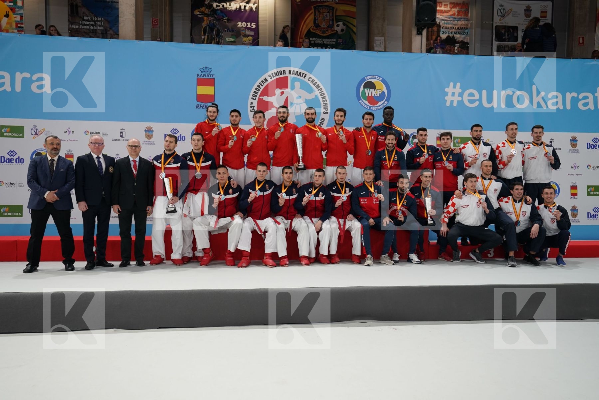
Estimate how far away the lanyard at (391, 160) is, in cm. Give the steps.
Endpoints: (387, 149), (389, 169)
True size ≈ 30.9 cm
Apparent size = sqrt((389 - 387)^2 + (169 - 149)^2) = 20 px
Focal length ≈ 470 px
Depth = focal length * true size / apparent size = 470 * 30.9 / 20 = 726.1 cm
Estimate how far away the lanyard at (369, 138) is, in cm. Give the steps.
Endpoints: (363, 125), (369, 154)
True size ≈ 45.9 cm
Apparent size = sqrt((369 - 363)^2 + (154 - 125)^2) = 30 px
Depth = focal length * true size / apparent size = 470 * 45.9 / 30 = 719.1 cm
